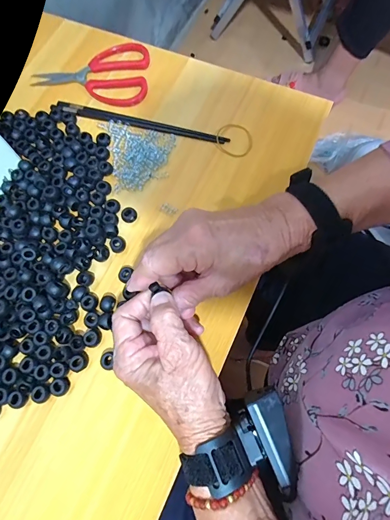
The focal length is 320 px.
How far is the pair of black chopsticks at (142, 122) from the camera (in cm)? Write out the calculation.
Opposite edges: (59, 107), (230, 141)
Real span parallel to the image plane ≈ 22.4 cm
Apparent span = √((230 - 59)² + (141 - 107)²) = 174 px
Depth = focal length · real span / apparent span = 320 · 22.4 / 174 = 41.2 cm
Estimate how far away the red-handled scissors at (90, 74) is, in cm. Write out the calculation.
Opposite edges: (32, 75), (147, 84)
Real span parallel to the image plane ≈ 16.0 cm
Apparent span = √((147 - 32)² + (84 - 75)²) = 115 px
Depth = focal length · real span / apparent span = 320 · 16.0 / 115 = 44.5 cm
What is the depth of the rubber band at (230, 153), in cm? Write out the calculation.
Opposite edges: (216, 140), (252, 140)
Real span parallel to the image plane ≈ 4.5 cm
Apparent span = 252 - 216 = 36 px
Depth = focal length · real span / apparent span = 320 · 4.5 / 36 = 40.0 cm
